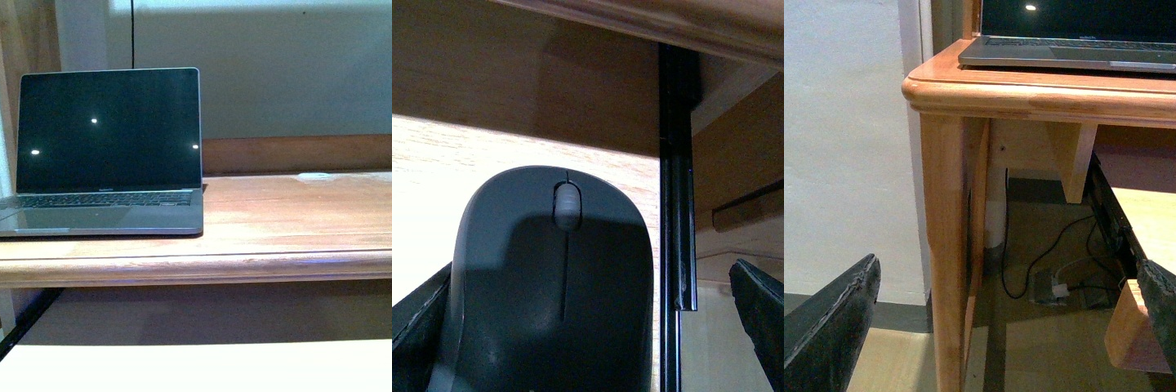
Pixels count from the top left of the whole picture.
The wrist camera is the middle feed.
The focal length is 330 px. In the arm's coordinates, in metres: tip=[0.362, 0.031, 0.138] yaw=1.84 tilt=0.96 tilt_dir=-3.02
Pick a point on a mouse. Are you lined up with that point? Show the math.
Mouse: pixel (552, 302)
Spot straight below the gripper: (594, 272)
Error right in the image ~ -0.015 m
Error up in the image ~ -0.010 m
Image right, in the arm's axes = (cos(yaw), sin(yaw)) = (cos(1.84), sin(1.84)) = (-0.266, 0.964)
Image up, in the arm's axes = (-sin(yaw), cos(yaw)) = (-0.964, -0.266)
Move = error right * image right + error up * image up = -0.015 * (-0.266, 0.964) + (-0.010) * (-0.964, -0.266) = (0.014, -0.012) m
Target = tip + move = (0.362, 0.031) + (0.014, -0.012) = (0.376, 0.019) m
Length of the move = sqrt(0.014**2 + (-0.012)**2) = 0.018 m
Lined up (within 0.02 m)? 0.018 < 0.02, so yes
